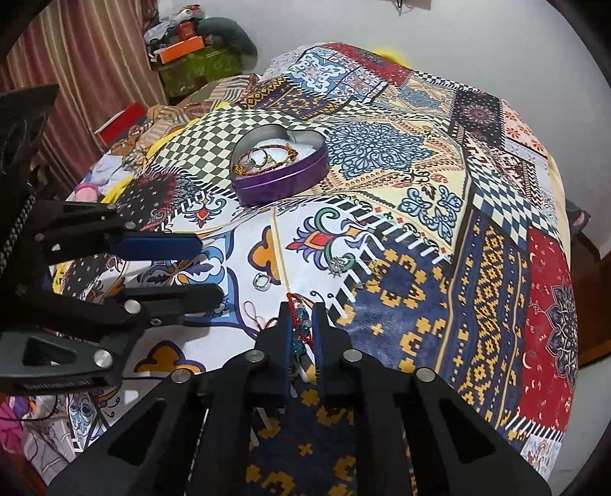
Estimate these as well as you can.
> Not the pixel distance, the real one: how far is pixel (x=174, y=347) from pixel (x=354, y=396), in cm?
Straight line: 9.7 centimetres.
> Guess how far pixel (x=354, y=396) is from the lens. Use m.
Roughly 0.063 metres.
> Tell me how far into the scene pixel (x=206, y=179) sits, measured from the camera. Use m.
Pixel (x=206, y=179) sits about 0.263 metres away.
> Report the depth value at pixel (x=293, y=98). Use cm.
The camera is 39.8 centimetres from pixel (x=293, y=98).
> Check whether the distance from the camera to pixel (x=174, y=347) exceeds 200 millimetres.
Nope
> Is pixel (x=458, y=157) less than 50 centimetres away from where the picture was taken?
Yep
